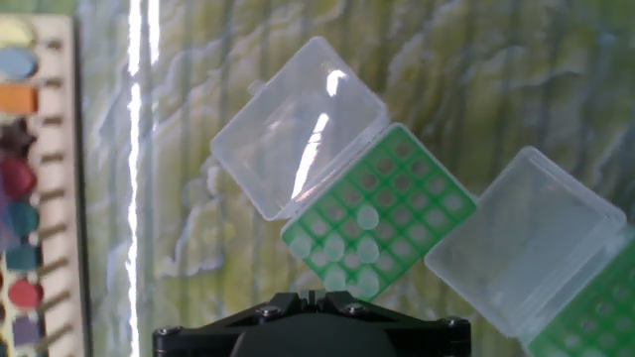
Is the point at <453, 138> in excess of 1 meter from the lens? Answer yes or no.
No.
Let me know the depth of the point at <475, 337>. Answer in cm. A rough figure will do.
It's about 47 centimeters away.
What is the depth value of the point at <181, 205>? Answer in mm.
Somewhere near 482 millimeters.
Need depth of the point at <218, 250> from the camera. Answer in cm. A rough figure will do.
It's roughly 49 centimeters from the lens.
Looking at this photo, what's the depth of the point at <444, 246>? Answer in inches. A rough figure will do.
Estimated at 18 inches.
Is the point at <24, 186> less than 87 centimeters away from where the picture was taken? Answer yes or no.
Yes.
